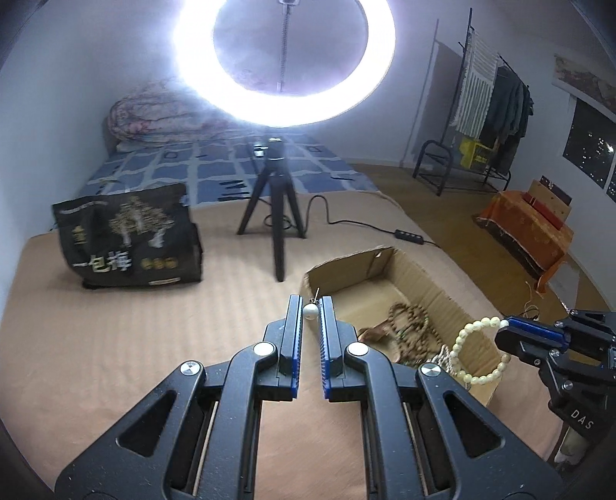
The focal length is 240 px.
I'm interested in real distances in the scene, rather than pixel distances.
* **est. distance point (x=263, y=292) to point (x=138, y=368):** 206 millimeters
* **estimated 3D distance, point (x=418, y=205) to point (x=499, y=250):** 660 millimeters
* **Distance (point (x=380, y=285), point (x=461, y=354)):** 171 millimeters
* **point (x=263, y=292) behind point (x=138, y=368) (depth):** 132 millimeters
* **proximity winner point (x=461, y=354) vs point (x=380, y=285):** Point (x=461, y=354)
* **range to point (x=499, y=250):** 1186 millimeters
